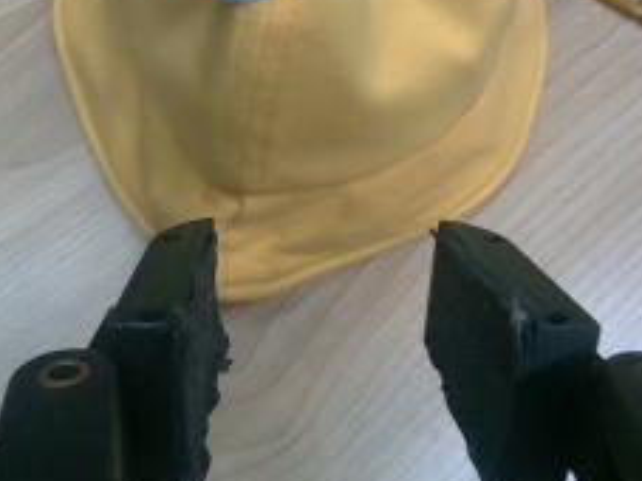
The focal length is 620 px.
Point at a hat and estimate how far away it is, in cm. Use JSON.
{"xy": [304, 49], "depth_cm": 13.8}
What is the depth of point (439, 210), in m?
0.213
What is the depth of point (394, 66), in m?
0.152
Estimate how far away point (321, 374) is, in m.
0.207
